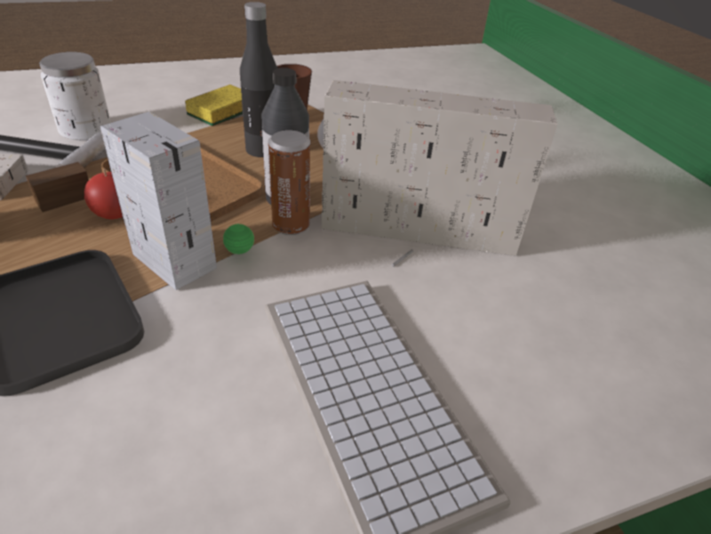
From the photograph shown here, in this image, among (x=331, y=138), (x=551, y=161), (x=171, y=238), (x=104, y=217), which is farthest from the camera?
(x=551, y=161)

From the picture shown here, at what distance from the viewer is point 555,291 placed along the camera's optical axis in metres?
0.69

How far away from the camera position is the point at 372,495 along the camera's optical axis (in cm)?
45.3

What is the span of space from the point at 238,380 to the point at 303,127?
0.35 m

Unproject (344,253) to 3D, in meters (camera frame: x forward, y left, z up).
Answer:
(0.725, 0.015, 0.018)

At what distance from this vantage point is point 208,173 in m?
0.85

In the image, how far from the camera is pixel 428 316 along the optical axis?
642mm

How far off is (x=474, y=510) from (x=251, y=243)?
410mm

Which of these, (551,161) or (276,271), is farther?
(551,161)

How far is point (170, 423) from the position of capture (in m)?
0.51

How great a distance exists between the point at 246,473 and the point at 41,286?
0.35m

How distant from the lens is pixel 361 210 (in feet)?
2.40

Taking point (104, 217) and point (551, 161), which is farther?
point (551, 161)

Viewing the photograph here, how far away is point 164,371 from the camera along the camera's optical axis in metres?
0.56

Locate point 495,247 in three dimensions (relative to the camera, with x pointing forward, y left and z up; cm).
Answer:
(73.7, -19.1, 2.6)

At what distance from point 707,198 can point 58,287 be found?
97.6cm

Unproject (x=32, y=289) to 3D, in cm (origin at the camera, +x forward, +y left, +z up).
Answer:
(63.1, 37.7, -2.6)

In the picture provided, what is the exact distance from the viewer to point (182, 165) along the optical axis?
1.870ft

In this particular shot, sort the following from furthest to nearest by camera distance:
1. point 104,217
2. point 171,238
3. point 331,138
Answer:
point 104,217 > point 331,138 > point 171,238

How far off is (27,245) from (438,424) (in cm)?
56.4

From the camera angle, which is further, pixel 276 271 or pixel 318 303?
pixel 276 271

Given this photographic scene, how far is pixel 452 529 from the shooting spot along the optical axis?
17.37 inches

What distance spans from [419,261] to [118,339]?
1.242ft
